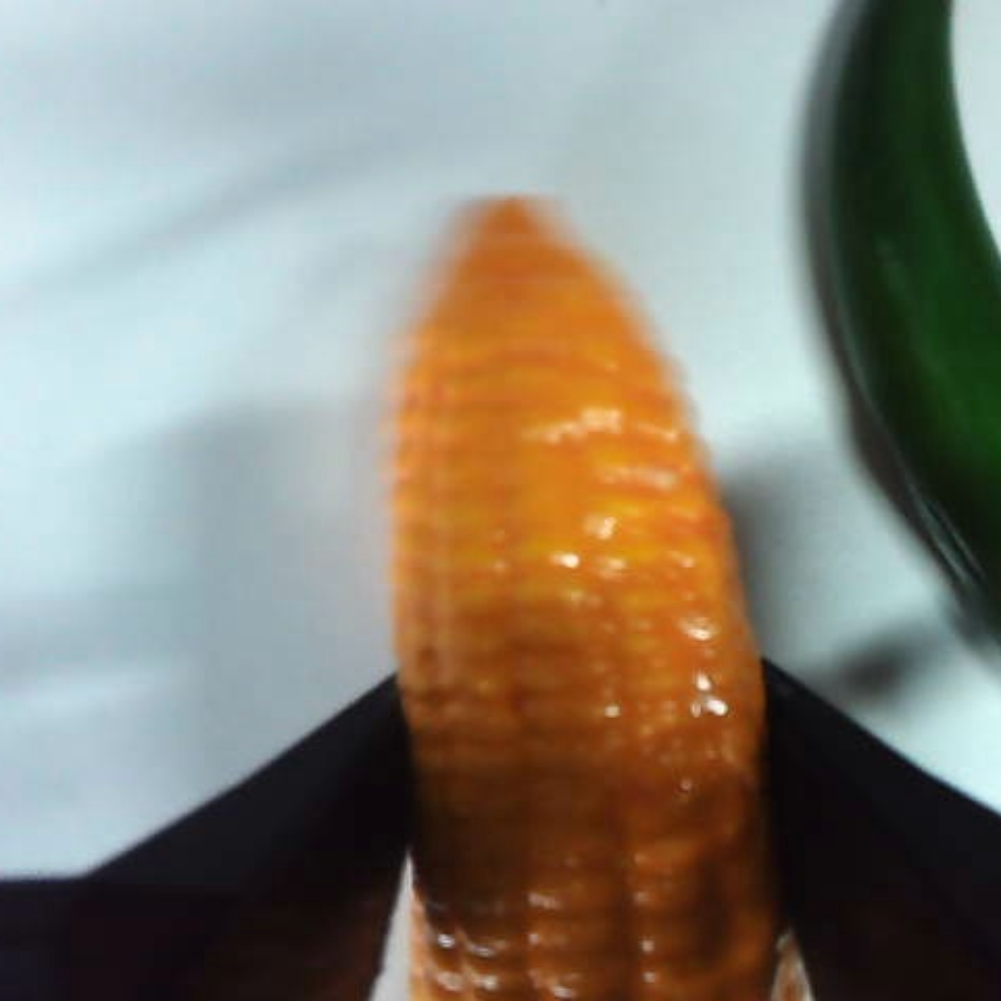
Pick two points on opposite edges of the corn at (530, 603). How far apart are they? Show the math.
True span ≈ 4.1 cm
Edges: (392, 610), (744, 594)
Apparent span = √((744 − 392)² + (610 − 594)²) = 352 px
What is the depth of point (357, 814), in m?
0.098
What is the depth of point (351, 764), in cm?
9.9
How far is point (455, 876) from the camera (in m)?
0.098
